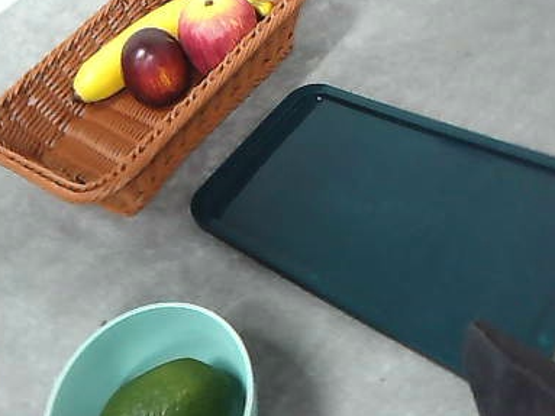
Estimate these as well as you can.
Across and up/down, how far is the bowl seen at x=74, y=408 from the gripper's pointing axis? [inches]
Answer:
It's 3 inches left and 7 inches down in the gripper's frame.
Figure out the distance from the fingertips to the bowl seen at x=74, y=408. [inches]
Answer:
11 inches away.
